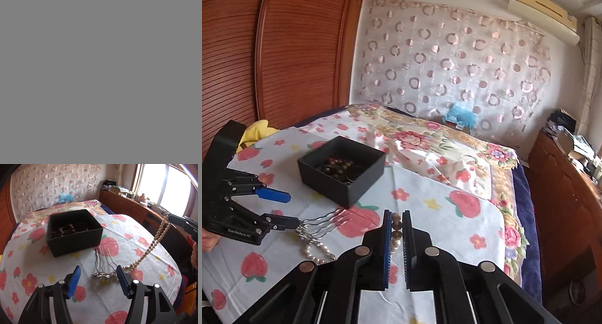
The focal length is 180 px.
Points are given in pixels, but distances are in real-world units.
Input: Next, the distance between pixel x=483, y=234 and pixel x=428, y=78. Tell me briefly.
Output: Somewhere around 197 cm.
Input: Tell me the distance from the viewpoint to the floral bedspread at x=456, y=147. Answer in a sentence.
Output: The depth is 120 cm.
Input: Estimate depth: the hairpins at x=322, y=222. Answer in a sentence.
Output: The hairpins at x=322, y=222 sit about 26 cm away.
